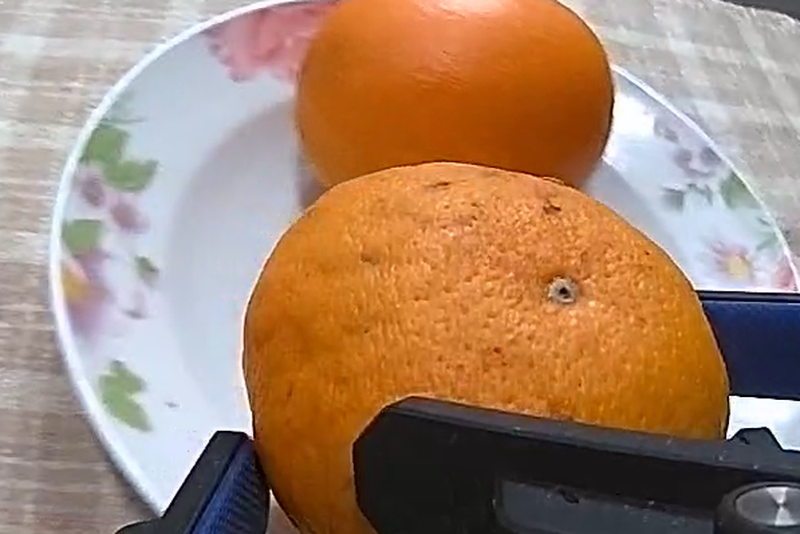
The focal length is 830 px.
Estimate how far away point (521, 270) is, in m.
0.104
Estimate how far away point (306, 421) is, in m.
0.099
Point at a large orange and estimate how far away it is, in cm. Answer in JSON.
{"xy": [438, 65], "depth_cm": 17.3}
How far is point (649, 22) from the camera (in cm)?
33.6
